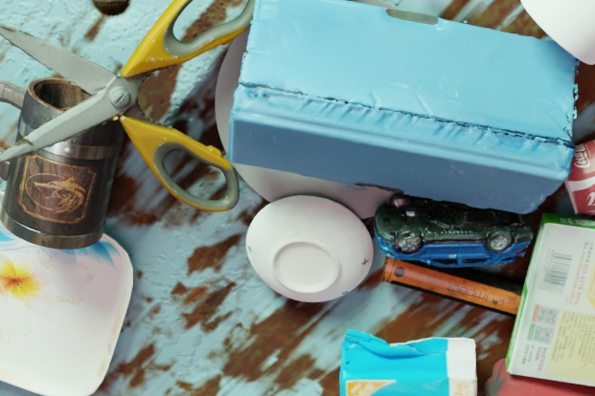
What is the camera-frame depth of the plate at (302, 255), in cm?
70.3
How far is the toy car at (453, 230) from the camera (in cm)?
66.8
